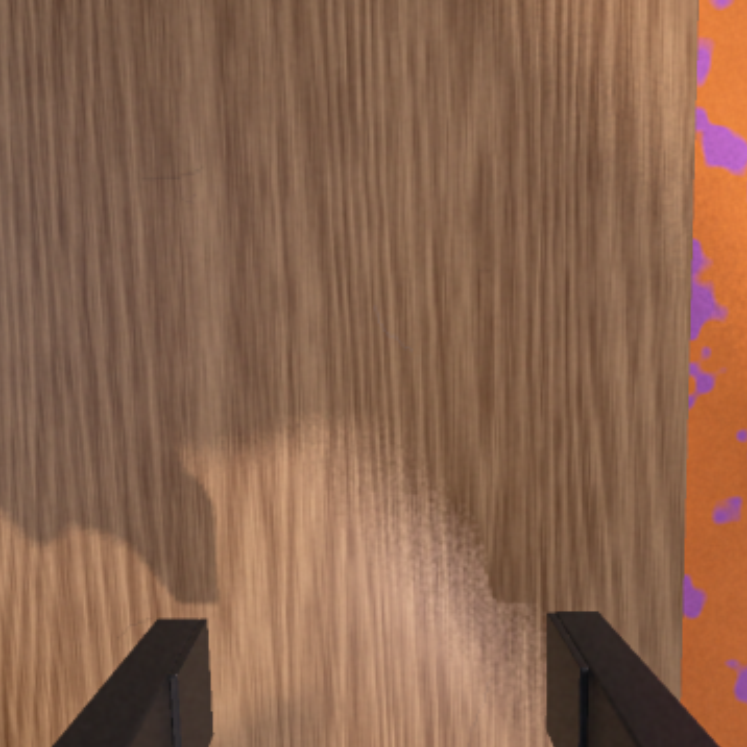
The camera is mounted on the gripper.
Determine whether the gripper is lined up with the surface at 124,134 to a tolerance of 50 millimetres. Yes or no?
no
Calculate the tool-frame translation, excluding approach, that aligns the gripper with the surface at 90,49. Reply in plain English.
To center the surface at 90,49 on the tool axis, the gripper moves 47 millimetres to the left and 94 millimetres up.
If we only count the gripper's forward direction, how far is the surface at 90,49 from the fingertips? Reply in plain English.
Measured along the approach axis, the fingertips are short of the surface at 90,49 by 30 millimetres.
